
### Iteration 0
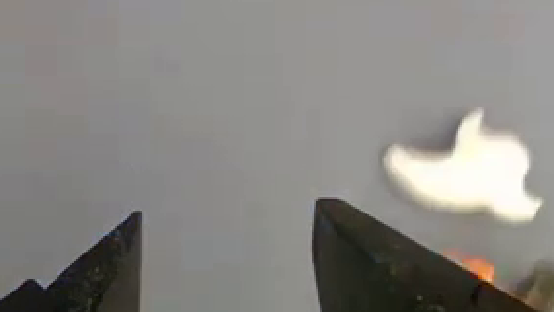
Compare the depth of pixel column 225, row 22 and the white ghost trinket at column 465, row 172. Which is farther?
white ghost trinket at column 465, row 172
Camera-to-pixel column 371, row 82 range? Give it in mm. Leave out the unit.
163
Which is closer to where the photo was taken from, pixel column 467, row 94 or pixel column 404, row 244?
pixel column 404, row 244

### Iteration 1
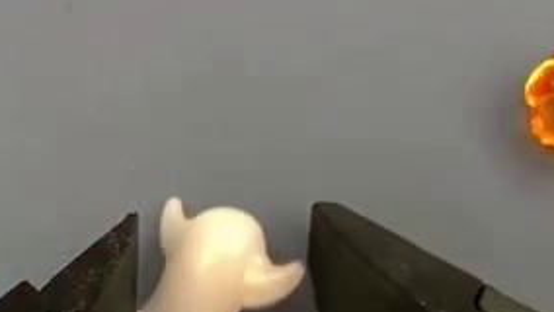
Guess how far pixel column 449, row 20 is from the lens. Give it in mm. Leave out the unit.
131

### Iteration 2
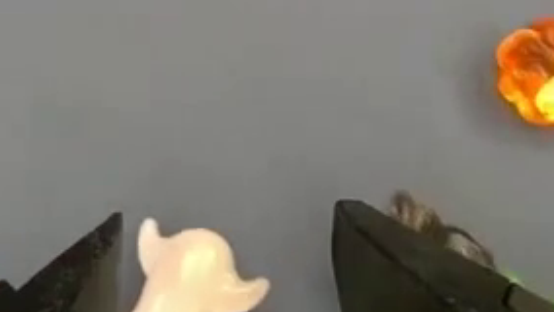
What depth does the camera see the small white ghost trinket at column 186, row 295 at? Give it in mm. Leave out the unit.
118
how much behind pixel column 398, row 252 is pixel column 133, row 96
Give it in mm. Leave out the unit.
42
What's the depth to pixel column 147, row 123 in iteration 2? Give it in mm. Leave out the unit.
129
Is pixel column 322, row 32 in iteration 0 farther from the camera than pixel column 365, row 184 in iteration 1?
Yes

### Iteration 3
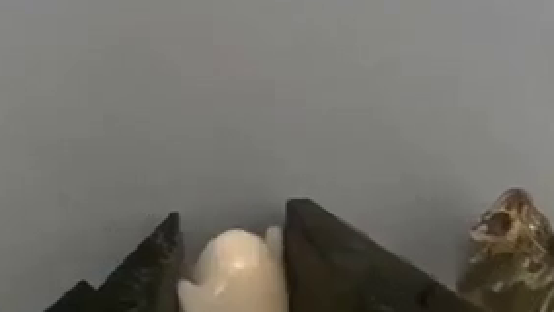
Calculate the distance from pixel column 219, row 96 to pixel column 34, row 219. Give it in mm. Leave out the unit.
39
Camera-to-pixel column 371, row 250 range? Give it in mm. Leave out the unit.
88
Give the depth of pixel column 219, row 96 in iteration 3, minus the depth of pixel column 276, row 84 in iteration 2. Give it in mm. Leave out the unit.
-25
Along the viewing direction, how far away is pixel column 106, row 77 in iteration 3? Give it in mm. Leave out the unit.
107
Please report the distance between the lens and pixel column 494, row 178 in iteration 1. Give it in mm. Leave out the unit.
123
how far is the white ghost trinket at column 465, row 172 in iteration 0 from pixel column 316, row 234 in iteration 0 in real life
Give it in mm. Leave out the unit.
78
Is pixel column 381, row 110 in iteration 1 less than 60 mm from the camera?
No
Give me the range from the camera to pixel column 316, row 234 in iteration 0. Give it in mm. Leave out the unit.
104
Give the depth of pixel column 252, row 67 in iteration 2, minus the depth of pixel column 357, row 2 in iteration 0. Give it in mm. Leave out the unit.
-24
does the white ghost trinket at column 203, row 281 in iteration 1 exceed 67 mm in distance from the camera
Yes
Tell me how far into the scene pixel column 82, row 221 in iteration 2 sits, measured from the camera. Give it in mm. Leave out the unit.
122
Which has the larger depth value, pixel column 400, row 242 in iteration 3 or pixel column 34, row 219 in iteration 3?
pixel column 400, row 242 in iteration 3
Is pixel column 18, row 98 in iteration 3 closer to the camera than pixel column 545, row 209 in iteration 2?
Yes
